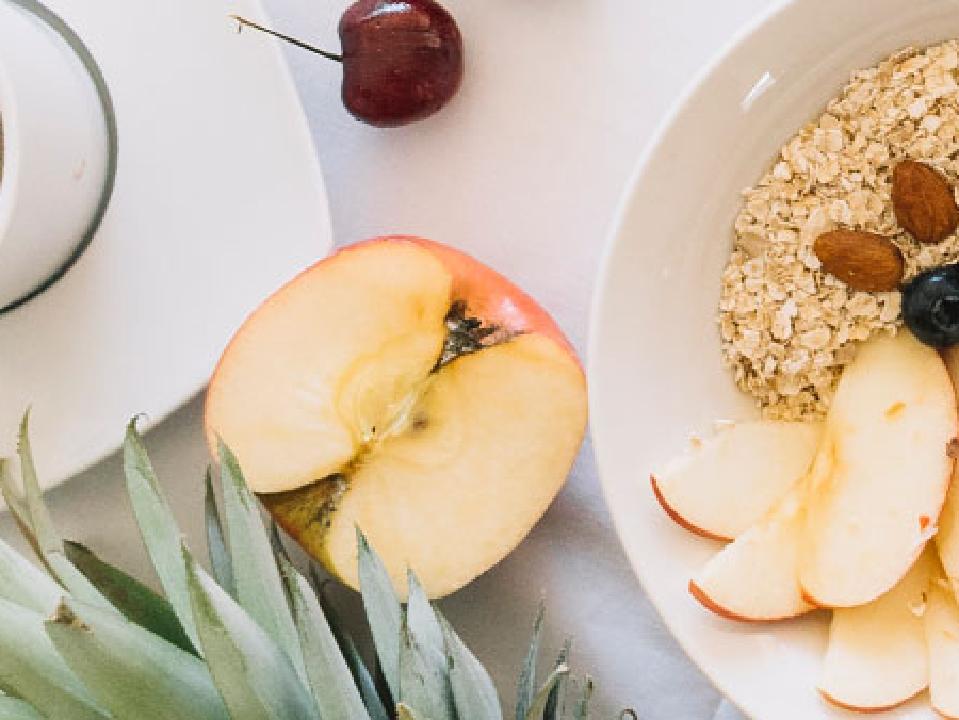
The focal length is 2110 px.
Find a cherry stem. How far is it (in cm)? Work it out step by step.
Pixel: (286, 39)
Edges: (233, 18), (344, 58)
Apparent size = √((344 - 233)² + (58 - 18)²) = 118 px
Physical size ≈ 2.6 cm
Distance = focal length · physical size / apparent size = 2110 · 2.6 / 118 = 46.5 cm
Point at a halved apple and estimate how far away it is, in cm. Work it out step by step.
Pixel: (403, 412)
Edges: (220, 361), (574, 459)
Apparent size = √((574 - 220)² + (459 - 361)²) = 367 px
Physical size ≈ 8.0 cm
Distance = focal length · physical size / apparent size = 2110 · 8.0 / 367 = 46.0 cm
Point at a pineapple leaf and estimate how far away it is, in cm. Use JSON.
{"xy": [37, 676], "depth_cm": 38.9}
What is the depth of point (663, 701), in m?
0.490
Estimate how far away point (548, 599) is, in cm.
49.2
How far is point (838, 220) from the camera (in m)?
0.450
